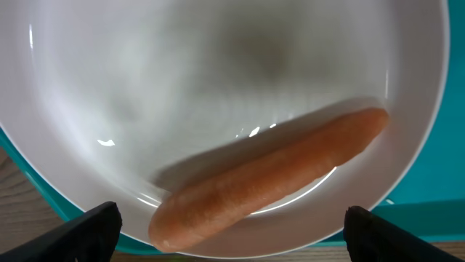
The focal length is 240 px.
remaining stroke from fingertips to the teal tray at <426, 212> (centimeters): 2.5
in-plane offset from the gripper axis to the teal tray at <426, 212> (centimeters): 10.7 right, 2.4 down
